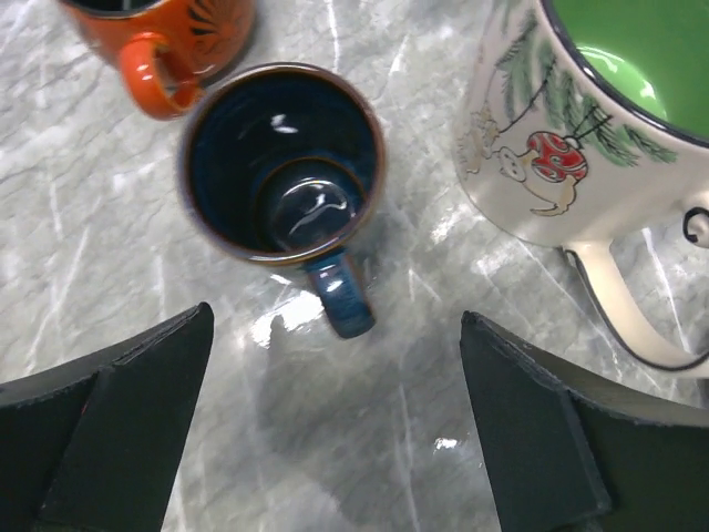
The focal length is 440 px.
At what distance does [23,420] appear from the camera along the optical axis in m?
0.065

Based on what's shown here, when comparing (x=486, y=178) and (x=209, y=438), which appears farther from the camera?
(x=209, y=438)

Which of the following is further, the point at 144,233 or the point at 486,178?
the point at 144,233

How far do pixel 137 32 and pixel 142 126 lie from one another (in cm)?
6.1

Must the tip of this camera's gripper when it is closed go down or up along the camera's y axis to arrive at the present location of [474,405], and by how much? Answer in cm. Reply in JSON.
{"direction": "down", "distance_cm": 2.4}

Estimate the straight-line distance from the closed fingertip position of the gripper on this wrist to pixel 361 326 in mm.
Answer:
16

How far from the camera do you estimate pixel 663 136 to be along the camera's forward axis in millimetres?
96

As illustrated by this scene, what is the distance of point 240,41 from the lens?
0.669ft

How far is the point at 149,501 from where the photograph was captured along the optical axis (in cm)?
10.5

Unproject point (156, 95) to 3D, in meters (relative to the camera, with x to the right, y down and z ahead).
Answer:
(-0.076, -0.067, 0.166)

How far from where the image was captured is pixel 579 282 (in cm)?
19.8

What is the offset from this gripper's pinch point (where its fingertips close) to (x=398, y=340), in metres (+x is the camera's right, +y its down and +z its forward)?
(0.027, 0.015, 0.050)

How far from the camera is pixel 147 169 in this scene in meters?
0.216

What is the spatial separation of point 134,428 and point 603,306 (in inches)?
6.52

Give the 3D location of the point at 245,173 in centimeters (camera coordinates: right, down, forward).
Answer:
(-4.1, -3.6, 16.6)

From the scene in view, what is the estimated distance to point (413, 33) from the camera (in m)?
0.219

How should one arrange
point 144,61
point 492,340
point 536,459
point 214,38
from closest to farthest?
point 536,459 < point 492,340 < point 144,61 < point 214,38

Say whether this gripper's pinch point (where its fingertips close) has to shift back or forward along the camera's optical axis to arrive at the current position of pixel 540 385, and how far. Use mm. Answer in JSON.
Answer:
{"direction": "back", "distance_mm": 62}

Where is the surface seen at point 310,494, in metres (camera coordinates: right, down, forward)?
(-0.019, 0.101, 0.192)

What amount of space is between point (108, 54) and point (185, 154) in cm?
9.1

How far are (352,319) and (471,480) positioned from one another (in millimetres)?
109

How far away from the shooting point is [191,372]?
0.428 ft

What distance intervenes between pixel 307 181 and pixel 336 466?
128mm

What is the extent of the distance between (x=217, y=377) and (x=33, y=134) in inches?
6.26

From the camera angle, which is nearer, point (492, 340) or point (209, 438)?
point (492, 340)

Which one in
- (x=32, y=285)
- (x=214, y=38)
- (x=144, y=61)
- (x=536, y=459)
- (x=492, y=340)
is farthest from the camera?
(x=32, y=285)

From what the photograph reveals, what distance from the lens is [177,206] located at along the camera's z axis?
21.3cm
